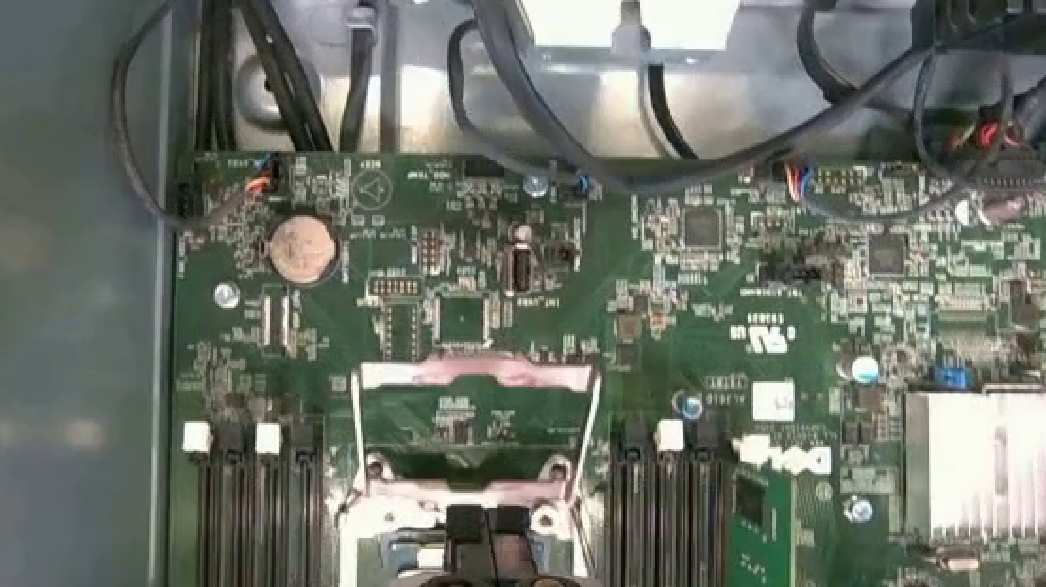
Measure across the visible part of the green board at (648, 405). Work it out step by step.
True size ~ 22.5 cm
Endpoints: (173, 396), (906, 410)
Apparent size = sqrt((906 - 173)**2 + (410 - 396)**2) = 733 px
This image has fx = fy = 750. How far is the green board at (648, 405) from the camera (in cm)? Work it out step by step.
Depth = focal length * true size / apparent size = 750 * 22.5 / 733 = 23.0 cm
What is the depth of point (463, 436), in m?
0.23
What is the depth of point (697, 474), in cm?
22.3
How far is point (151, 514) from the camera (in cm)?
21.9
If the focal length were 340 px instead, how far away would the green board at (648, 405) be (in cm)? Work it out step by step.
Depth = focal length * true size / apparent size = 340 * 22.5 / 733 = 10.4 cm
